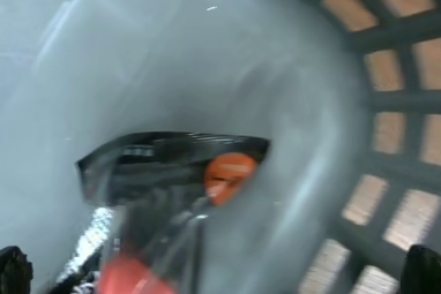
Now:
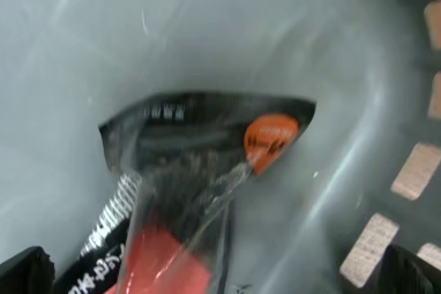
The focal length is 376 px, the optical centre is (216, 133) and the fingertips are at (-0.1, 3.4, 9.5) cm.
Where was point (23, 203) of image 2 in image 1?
[4, 234]
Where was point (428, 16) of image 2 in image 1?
[368, 64]
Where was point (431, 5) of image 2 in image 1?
[369, 54]
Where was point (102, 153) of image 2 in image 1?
[78, 187]
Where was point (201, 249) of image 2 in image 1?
[169, 275]
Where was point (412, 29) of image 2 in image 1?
[356, 74]
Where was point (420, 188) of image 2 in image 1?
[364, 214]
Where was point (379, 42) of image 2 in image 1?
[329, 83]
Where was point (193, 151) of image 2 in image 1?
[160, 186]
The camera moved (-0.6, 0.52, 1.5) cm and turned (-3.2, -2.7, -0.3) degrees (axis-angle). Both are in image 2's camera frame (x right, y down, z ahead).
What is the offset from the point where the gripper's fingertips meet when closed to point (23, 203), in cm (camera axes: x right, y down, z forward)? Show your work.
Match in image 1: (4, 234)
Lens distortion: small
Corrected for the turn = (4, 234) rotated by (3.2, 2.7, 0.3) degrees = (29, 209)
Parallax in x = 29 - 23 = 6 px, too small to triangulate
Estimated depth ≈ 12.7 cm
Right of the camera = (x - centre x) × depth / focal length = (23 - 216) × 12.7 / 376 = -6.5 cm
Down from the camera = (y - centre y) × depth / focal length = (203 - 133) × 12.7 / 376 = 2.4 cm
Offset = (right, down, depth) - fingertips = (-6.5, 2.4, 12.7) - (-0.1, 3.4, 9.5) = (-6.4, -1.0, 3.2) cm
Between the fingers? no
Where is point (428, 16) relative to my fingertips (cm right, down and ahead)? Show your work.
Match in image 1: (368, 64)
Lens distortion: small
Corrected for the turn = (368, 64) rotated by (3.2, 2.7, 0.3) degrees = (391, 41)
Parallax in x = 391 - 428 = -37 px
Pixels from centre = 391 - 216 = 175 px
Depth = (focal length × move right - pixels from centre × move ahead) / parallax = (376 × (-0.6) - 175 × 1.5) / (-37) = (-225.6 - 262.5) / (-37) = -488.1 / (-37) = 13.2 cm
Right of the camera ≈ 7.6 cm
Down from the camera ≈ -4.2 cm
Offset = (right, down, depth) - fingertips = (7.6, -4.2, 13.2) - (-0.1, 3.4, 9.5) = (7.7, -7.6, 3.7) cm
Between the fingers? no
